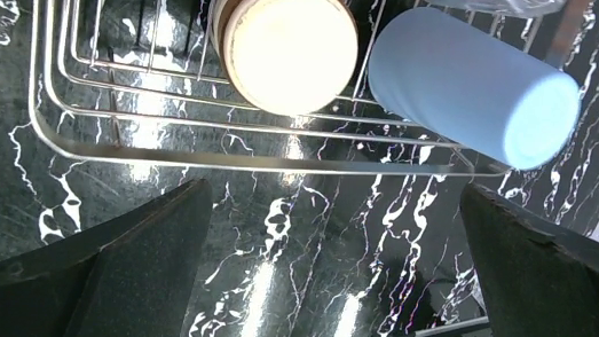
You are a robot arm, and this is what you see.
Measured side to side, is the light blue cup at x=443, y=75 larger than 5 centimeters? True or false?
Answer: true
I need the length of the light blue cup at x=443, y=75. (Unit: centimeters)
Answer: 14.4 centimeters
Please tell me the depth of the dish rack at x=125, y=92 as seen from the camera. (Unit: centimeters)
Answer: 29.0 centimeters
